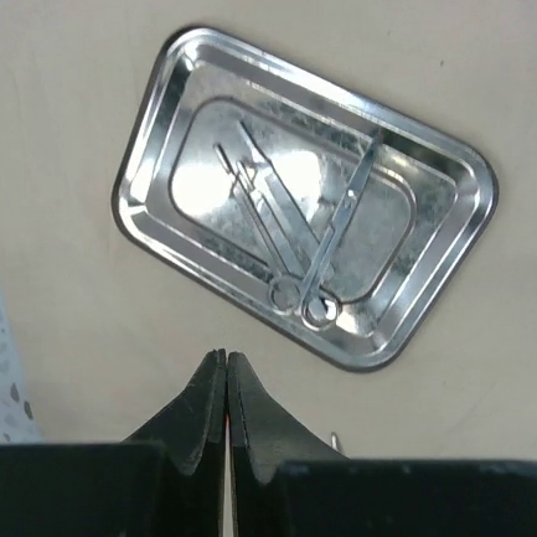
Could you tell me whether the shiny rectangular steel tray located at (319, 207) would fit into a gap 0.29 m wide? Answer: Yes.
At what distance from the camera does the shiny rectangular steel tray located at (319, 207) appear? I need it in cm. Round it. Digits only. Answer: 33
